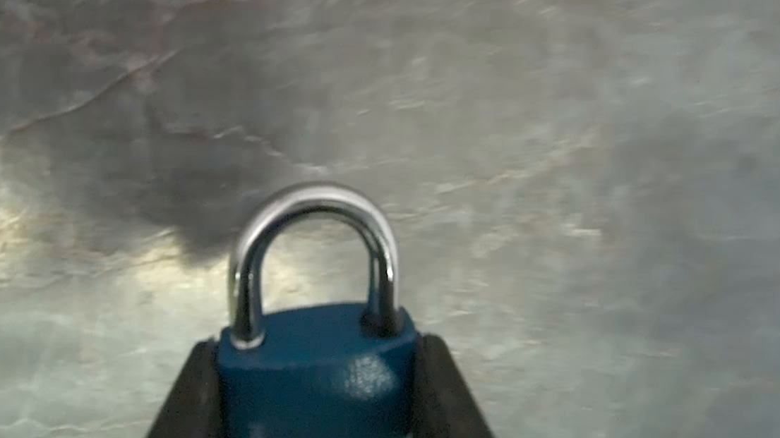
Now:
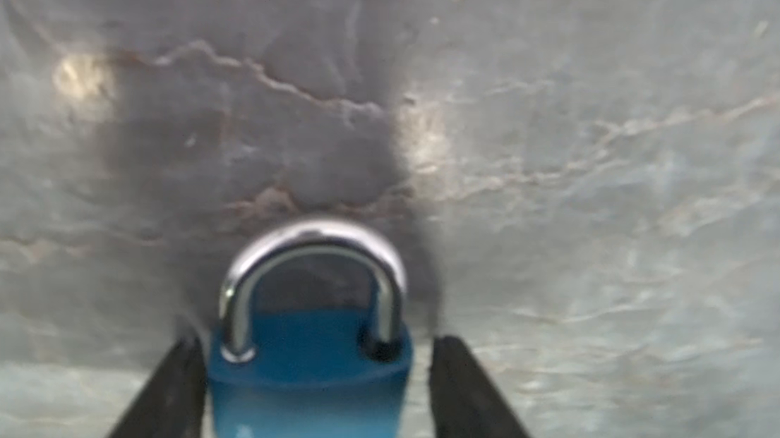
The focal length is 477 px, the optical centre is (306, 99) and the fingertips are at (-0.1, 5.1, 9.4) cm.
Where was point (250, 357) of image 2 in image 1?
[259, 343]
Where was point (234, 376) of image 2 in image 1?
[245, 362]
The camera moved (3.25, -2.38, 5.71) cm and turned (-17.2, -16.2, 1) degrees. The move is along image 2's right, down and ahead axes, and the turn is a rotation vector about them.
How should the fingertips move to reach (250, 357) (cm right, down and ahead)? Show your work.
In image 1: (259, 343)
Lens distortion: small
Without the rotation = (259, 343) rotated by (17.2, 16.2, -1) degrees = (397, 183)
Parallax in y = 183 − 357 = -174 px
Pixels from centre = 183 − 99 = 84 px
Depth = (focal length × move down − pixels from centre × move ahead) / parallax = (477 × (-2.38) − 84 × 5.71) / (-174) = (-1135.26 − 479.64) / (-174) = -1614.9 / (-174) = 9.3 cm
Right of the camera ≈ -1.1 cm
Down from the camera ≈ 4.7 cm
From the fingertips = (right, down, depth) − fingertips = (-1.1, 4.7, 9.3) − (-0.1, 5.1, 9.4) = (-1.0, -0.4, -0.1) cm
If I closed now, would that point be between the fingertips? yes
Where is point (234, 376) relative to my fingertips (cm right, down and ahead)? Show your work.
In image 1: (245, 362)
Lens distortion: small
Without the rotation = (245, 362) rotated by (17.2, 16.2, -1) degrees = (384, 197)
Parallax in y = 197 − 376 = -179 px
Pixels from centre = 197 − 99 = 98 px
Depth = (focal length × move down − pixels from centre × move ahead) / parallax = (477 × (-2.38) − 98 × 5.71) / (-179) = (-1135.26 − 559.58) / (-179) = -1694.84 / (-179) = 9.5 cm
Right of the camera ≈ -1.4 cm
Down from the camera ≈ 5.2 cm
From the fingertips = (right, down, depth) − fingertips = (-1.4, 5.2, 9.5) − (-0.1, 5.1, 9.4) = (-1.3, 0.1, 0.1) cm
If I closed now, would that point be between the fingertips? yes
